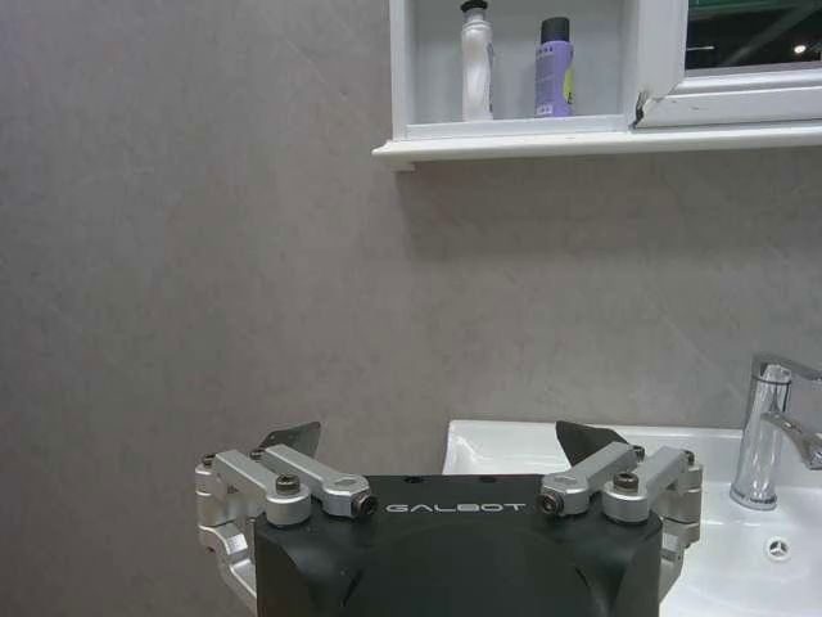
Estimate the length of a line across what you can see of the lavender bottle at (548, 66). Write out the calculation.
Physical span ~ 4.0 cm
Opposite edges: (536, 66), (570, 66)
Span in pixels = 570 - 536 = 34 px
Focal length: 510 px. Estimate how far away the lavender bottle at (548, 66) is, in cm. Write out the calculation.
Distance from the camera = focal length * physical span / span in pixels = 510 * 4.0 / 34 = 60.0 cm
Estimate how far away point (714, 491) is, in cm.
66.1
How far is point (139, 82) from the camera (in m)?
0.76
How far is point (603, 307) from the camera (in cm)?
69.9
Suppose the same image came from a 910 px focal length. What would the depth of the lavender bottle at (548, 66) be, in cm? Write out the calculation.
Distance from the camera = focal length * physical span / span in pixels = 910 * 4.0 / 34 = 107.1 cm
